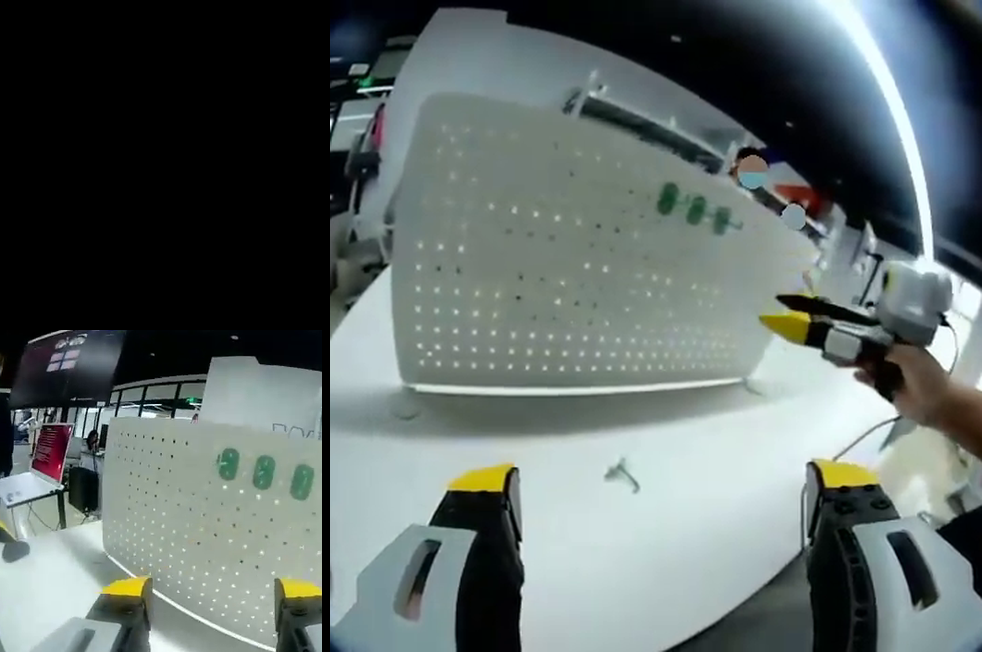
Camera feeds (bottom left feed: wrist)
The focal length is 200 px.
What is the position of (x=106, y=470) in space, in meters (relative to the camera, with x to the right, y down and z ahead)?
(-0.139, -0.050, 0.474)

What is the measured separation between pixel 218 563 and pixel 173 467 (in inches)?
6.87

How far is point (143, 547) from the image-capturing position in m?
0.407

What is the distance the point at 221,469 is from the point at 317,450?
13.5 cm

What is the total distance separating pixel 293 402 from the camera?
2.047 meters

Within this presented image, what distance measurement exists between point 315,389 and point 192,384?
252.0cm

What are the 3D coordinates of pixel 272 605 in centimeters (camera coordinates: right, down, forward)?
(16.1, 18.5, 23.0)

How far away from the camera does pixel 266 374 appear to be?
7.307ft

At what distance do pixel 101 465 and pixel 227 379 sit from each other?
222.6 cm

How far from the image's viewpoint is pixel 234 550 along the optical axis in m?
0.266

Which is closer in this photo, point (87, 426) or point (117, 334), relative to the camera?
point (117, 334)

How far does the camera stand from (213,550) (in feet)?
0.956

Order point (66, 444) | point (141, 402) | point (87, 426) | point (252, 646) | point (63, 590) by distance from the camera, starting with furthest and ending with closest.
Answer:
point (87, 426) > point (141, 402) > point (66, 444) > point (63, 590) > point (252, 646)

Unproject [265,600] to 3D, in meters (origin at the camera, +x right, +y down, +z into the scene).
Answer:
(0.150, 0.175, 0.238)

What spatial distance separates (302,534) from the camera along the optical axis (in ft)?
0.643

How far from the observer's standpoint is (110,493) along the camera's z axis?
0.469 metres

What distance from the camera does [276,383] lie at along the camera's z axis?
2152mm

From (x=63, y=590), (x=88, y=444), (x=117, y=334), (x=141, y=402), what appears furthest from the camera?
(x=141, y=402)

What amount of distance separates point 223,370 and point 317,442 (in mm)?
3073

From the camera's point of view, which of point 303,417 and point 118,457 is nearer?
point 118,457

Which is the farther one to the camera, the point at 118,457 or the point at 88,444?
the point at 88,444

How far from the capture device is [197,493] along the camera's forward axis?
29.9 centimetres

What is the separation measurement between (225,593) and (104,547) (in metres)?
0.370
